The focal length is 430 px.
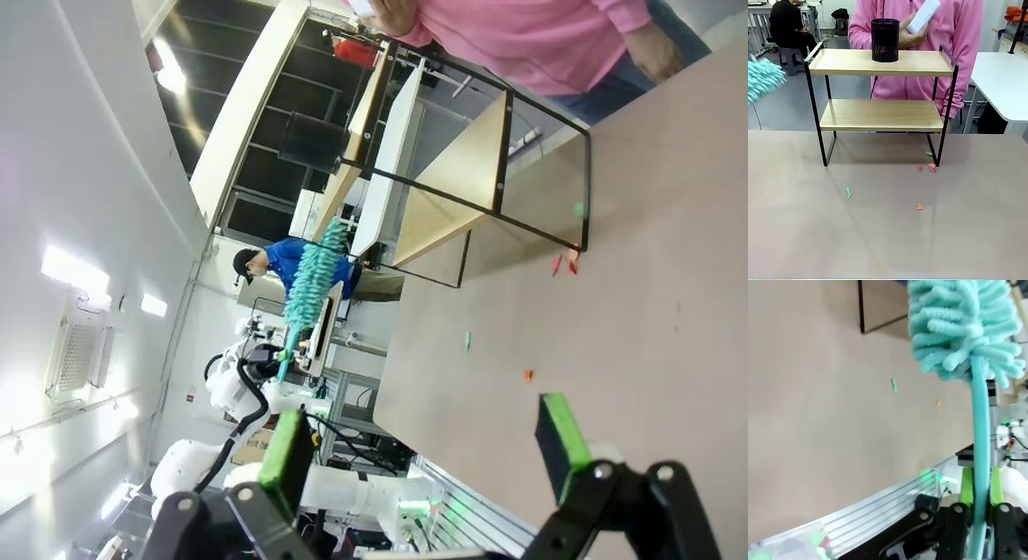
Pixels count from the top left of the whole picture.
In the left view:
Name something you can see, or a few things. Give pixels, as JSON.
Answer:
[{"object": "shelf", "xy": [456, 193]}]

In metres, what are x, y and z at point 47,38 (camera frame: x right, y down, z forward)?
(-1.400, -1.120, 1.224)

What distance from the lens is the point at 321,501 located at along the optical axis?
908 mm

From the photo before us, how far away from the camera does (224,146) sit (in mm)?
5231

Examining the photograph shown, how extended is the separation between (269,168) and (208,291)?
6.039ft

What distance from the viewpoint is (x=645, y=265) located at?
42.1 cm

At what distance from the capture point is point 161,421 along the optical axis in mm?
5042

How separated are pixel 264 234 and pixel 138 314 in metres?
2.105

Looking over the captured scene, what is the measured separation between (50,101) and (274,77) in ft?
14.662

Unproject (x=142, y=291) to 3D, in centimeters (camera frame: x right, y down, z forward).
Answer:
(-226.2, -1.0, 391.6)

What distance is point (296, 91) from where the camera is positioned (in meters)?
5.525

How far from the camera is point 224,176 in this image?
5.219m

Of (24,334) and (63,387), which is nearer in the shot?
(24,334)

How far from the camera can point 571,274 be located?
1.832ft

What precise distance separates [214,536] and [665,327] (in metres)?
0.455

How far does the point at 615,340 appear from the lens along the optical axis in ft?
1.451

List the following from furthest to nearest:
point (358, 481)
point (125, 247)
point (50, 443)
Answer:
point (125, 247) → point (50, 443) → point (358, 481)

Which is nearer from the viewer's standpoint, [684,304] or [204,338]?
[684,304]
